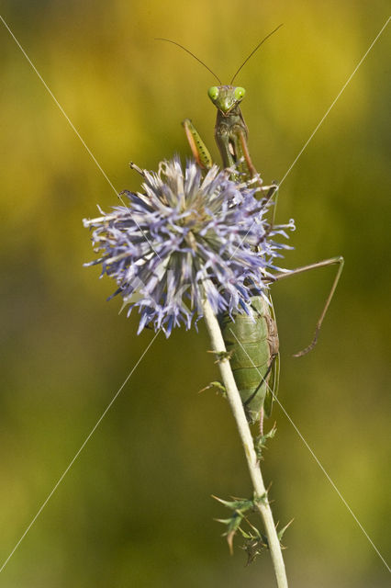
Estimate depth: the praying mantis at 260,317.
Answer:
6.4 inches
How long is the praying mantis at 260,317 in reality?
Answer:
3.1 inches
